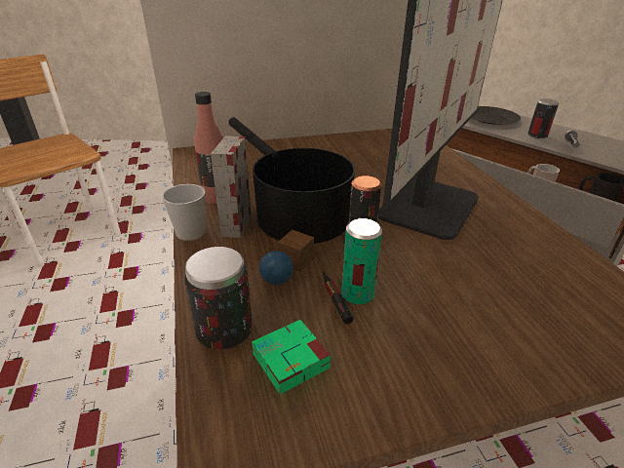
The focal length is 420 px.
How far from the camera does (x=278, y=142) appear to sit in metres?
1.229

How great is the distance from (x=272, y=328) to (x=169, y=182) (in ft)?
7.736

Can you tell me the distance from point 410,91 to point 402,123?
0.044 metres

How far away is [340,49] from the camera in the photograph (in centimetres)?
116.2

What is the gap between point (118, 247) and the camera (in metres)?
2.163

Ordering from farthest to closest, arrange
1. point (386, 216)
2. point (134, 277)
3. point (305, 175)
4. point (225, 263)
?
1. point (134, 277)
2. point (305, 175)
3. point (386, 216)
4. point (225, 263)

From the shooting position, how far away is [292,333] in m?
0.582

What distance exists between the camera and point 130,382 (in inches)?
58.71

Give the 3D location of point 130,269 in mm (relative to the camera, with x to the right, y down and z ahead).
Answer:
(-872, 171, 2014)

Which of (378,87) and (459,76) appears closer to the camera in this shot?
(459,76)

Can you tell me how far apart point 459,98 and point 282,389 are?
65.7 cm

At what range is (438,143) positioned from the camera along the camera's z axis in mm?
806

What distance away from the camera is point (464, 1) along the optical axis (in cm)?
66.7

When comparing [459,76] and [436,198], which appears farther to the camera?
[436,198]

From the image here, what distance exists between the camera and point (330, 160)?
0.899m

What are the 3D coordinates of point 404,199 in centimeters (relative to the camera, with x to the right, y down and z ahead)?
(20.6, -7.7, 93.8)

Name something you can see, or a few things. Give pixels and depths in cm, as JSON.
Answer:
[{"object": "bottle", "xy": [206, 143], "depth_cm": 85.5}, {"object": "ball", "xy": [276, 267], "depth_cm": 67.3}, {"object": "marker", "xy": [337, 300], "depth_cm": 65.6}, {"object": "box", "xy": [291, 356], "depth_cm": 55.0}]

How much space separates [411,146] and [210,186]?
45.3cm
